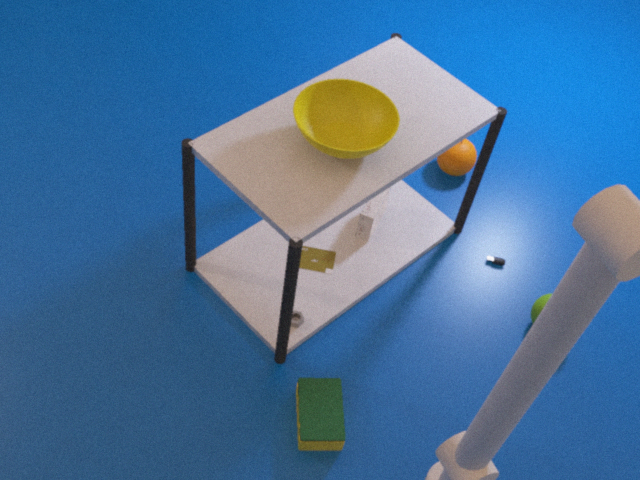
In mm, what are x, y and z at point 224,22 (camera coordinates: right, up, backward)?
(-233, 532, -1955)

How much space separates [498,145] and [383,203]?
39.7 centimetres

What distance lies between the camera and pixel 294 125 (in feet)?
4.199

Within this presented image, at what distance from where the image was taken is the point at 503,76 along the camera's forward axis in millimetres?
1939

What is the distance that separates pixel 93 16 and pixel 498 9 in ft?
3.409

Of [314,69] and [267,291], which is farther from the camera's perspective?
[314,69]

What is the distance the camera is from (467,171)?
1669 millimetres

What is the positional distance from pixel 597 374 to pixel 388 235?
0.457 meters

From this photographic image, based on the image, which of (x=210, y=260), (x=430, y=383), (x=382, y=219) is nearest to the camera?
(x=430, y=383)

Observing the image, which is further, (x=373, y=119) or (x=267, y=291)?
(x=267, y=291)

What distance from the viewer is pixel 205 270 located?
1.454 m

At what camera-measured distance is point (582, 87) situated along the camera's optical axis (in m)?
1.946

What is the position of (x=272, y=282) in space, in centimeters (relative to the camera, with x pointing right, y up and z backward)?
(-8.6, -7.7, -145.3)

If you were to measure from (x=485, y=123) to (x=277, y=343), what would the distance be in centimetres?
50.7

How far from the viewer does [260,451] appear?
1259 millimetres

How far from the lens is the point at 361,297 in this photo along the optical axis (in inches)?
57.48

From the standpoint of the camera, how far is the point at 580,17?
213.9cm
